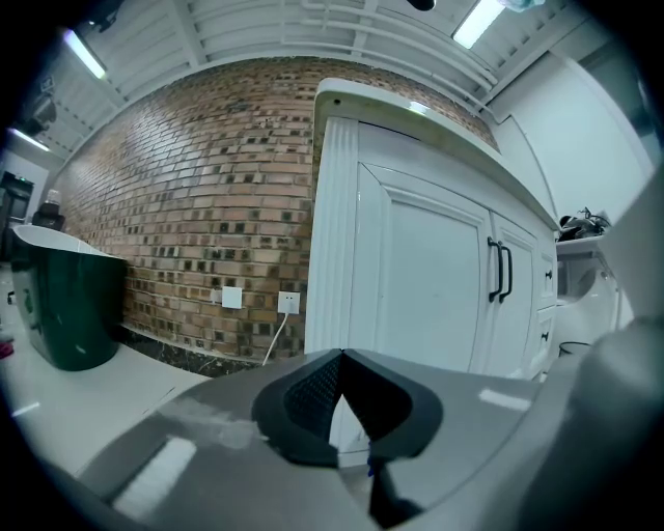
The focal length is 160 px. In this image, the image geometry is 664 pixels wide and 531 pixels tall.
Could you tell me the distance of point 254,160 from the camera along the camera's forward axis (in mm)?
604

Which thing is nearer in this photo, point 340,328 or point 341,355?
point 341,355

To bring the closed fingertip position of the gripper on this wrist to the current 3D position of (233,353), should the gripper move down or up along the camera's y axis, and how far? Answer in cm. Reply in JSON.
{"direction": "down", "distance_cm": 29.6}

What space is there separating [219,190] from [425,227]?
0.818 metres

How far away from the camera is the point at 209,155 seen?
57.3cm

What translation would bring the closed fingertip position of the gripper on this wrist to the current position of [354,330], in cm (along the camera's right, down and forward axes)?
(1.5, 1.6, 6.5)

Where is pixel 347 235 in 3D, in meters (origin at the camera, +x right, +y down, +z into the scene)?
(0.014, -0.040, 0.179)

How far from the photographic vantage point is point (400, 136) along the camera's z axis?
0.203m

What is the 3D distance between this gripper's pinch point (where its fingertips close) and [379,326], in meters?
0.086

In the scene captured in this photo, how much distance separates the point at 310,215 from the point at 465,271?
56.3cm

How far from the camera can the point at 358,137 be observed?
192mm

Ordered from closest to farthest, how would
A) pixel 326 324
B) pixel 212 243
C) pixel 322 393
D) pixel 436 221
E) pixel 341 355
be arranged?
pixel 322 393, pixel 341 355, pixel 326 324, pixel 436 221, pixel 212 243

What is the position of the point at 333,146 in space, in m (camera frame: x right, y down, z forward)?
(-0.002, -0.172, 0.184)

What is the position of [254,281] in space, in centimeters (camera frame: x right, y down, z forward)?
(-31.7, 4.4, 57.9)

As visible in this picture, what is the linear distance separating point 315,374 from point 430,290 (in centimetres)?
19.2

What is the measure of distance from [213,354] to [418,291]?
0.792 metres

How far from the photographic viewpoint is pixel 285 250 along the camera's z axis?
0.601 metres

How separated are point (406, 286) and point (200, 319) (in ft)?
2.560

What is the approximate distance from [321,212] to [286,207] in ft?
1.669

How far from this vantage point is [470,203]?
0.219 metres

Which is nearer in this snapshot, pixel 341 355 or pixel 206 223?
pixel 341 355

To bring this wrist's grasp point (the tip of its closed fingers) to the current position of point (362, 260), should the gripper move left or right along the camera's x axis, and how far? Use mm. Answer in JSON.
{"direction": "right", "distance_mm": 24}

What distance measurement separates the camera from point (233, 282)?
1.865 ft

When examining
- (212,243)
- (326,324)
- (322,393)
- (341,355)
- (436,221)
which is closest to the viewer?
(322,393)

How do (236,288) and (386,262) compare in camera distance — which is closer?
(386,262)

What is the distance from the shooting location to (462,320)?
20.7 cm

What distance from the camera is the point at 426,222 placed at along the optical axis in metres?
0.203
